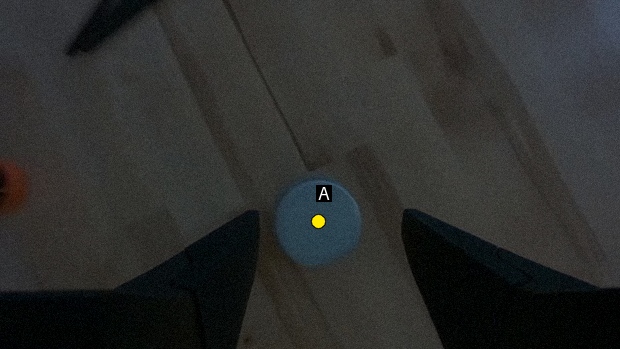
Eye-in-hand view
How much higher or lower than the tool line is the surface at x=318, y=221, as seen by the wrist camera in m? Roughly 0.008 meters up.
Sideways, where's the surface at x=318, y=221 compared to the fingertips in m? For the surface at x=318, y=221: 0.008 meters left.
